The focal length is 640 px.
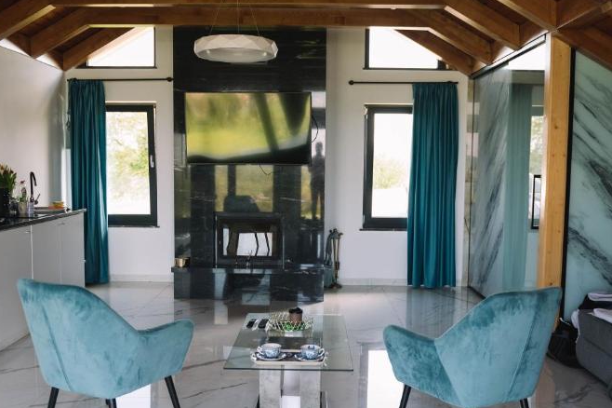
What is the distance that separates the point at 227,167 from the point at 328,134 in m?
1.27

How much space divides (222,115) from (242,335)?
3.54 meters

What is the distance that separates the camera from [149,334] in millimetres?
3134

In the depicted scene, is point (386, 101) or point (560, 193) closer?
point (560, 193)

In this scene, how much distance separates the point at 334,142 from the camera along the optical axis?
24.2ft

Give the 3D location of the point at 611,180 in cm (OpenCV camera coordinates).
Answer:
(237, -18, 497)

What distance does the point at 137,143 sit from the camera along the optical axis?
744 cm

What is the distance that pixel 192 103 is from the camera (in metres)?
6.75

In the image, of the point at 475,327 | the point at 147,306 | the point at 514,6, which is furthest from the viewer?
the point at 147,306

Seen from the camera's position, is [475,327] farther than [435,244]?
No

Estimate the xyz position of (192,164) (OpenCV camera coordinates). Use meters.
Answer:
(-1.20, -0.42, 6.80)

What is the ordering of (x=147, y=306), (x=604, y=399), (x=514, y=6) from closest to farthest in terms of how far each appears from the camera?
(x=604, y=399) → (x=514, y=6) → (x=147, y=306)

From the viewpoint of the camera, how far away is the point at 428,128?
722cm

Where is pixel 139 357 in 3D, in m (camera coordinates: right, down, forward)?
(-0.81, 0.75, 3.08)

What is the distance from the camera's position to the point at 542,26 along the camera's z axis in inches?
188

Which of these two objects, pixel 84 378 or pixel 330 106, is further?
pixel 330 106

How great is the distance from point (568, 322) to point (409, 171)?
293 cm

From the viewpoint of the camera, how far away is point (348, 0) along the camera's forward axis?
18.7 feet

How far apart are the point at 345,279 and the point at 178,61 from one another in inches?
122

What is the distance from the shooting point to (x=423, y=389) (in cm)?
316

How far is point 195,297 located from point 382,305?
1.95 metres

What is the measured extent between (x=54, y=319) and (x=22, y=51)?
165 inches

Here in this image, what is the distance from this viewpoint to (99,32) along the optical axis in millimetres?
7126
